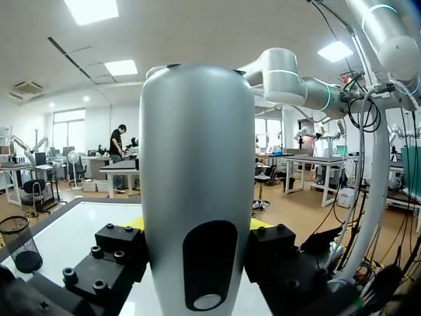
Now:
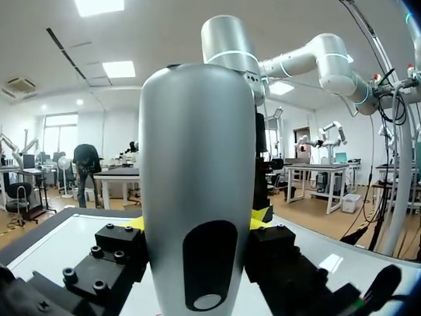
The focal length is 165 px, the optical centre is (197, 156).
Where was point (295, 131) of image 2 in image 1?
[299, 121]
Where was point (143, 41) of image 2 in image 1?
[141, 42]
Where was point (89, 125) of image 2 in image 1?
[97, 119]
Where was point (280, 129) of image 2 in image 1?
[284, 119]
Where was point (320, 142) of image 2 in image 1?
[318, 135]
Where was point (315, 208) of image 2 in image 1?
[313, 200]
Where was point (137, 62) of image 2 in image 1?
[137, 61]
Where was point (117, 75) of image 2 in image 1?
[120, 72]
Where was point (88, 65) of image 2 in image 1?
[92, 66]
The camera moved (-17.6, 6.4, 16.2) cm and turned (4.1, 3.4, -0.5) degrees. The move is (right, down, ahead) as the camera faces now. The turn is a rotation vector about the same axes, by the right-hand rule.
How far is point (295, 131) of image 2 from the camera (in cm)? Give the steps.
Match in image 1: (299, 121)
Lens distortion: too large to triangulate
Depth by eye ≈ 525.5 cm
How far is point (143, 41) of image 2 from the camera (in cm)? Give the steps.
Match in image 1: (141, 42)
Lens distortion: too large to triangulate
Depth by eye ≈ 190.4 cm
